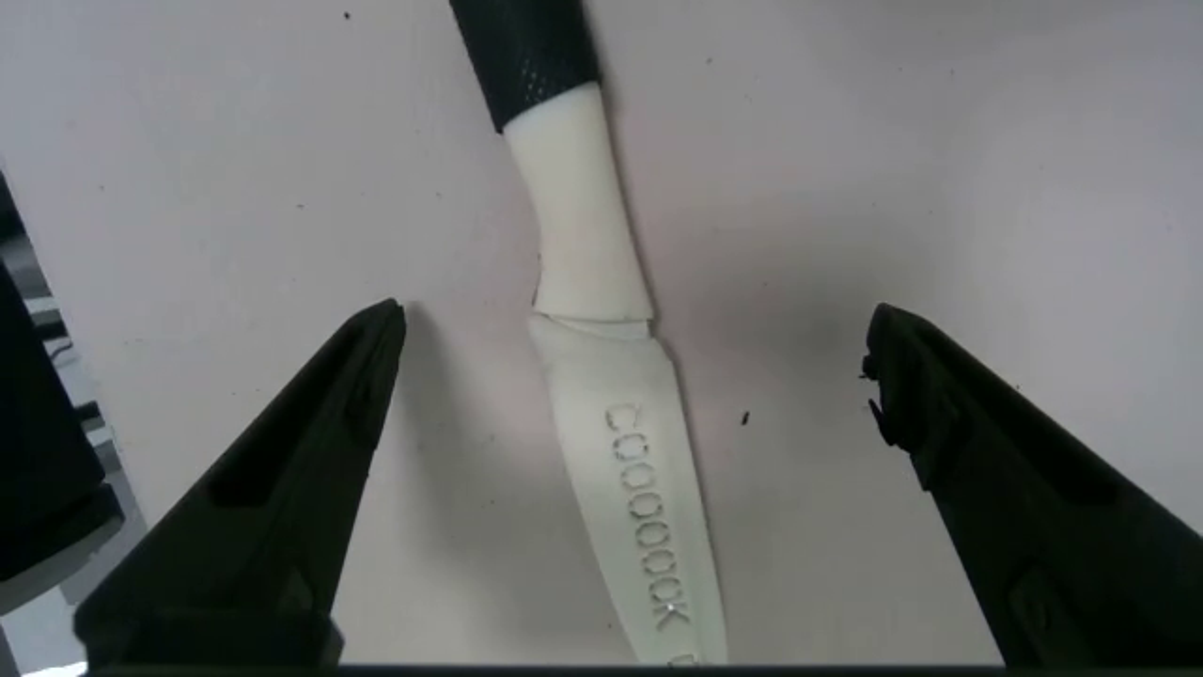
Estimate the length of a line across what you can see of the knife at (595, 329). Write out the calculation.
Actual span ≈ 2.4 cm
Endpoints: (537, 344), (651, 315)
Apparent span = √((651 - 537)² + (344 - 315)²) = 118 px
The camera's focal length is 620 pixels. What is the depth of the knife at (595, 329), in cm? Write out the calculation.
Distance from the camera = focal length × actual span / apparent span = 620 × 2.4 / 118 = 12.6 cm
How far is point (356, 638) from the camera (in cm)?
15.3
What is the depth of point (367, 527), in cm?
14.3
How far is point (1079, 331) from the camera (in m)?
0.12
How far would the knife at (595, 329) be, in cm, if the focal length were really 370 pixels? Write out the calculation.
Distance from the camera = focal length × actual span / apparent span = 370 × 2.4 / 118 = 7.5 cm
